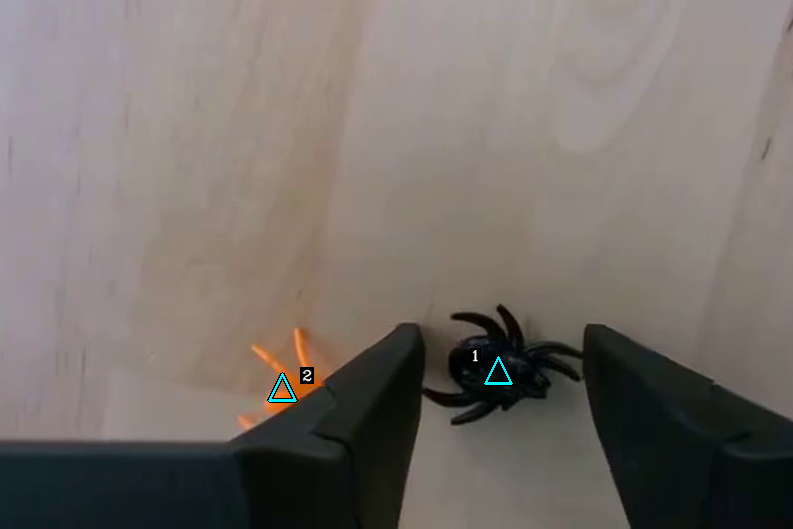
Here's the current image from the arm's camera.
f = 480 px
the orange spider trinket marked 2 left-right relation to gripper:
left
